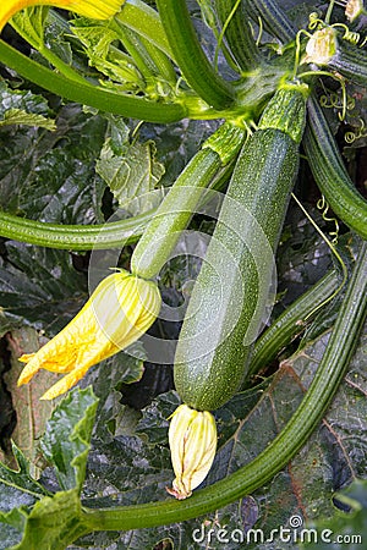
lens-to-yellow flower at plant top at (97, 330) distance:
74.8 cm
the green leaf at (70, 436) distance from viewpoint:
68.5 cm
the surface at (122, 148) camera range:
88.1 cm
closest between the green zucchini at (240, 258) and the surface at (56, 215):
the green zucchini at (240, 258)
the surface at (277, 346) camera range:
86.9 cm
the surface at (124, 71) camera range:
80.6 cm
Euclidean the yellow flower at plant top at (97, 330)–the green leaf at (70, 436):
8.4 cm
